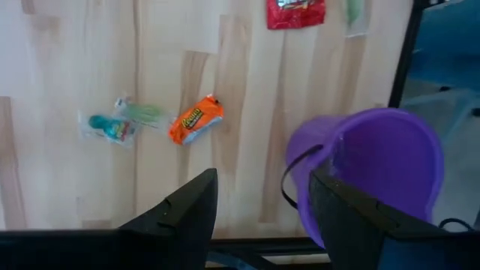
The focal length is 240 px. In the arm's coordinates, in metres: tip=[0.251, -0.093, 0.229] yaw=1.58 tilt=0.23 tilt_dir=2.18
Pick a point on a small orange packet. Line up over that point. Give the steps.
Small orange packet: at (204, 115)
Spot straight below the gripper: (218, 116)
Gap right in the picture ≈ -0.019 m
Gap up in the picture ≈ 0.001 m
Picture right, in the arm's axes = (cos(yaw), sin(yaw)) = (cos(1.58), sin(1.58)) = (-0.009, 1.000)
Picture up, in the arm's axes = (-sin(yaw), cos(yaw)) = (-1.000, -0.009)
Move = gap right * picture right + gap up * picture up = -0.019 * (-0.009, 1.000) + 0.001 * (-1.000, -0.009) = (-0.001, -0.019) m
New position = tip + move = (0.251, -0.093) + (-0.001, -0.019) = (0.250, -0.112) m
Length of the move = sqrt((-0.001)^2 + (-0.019)^2) = 0.019 m
Lined up before moving (within 0.02 m)? 0.019 < 0.02, so yes
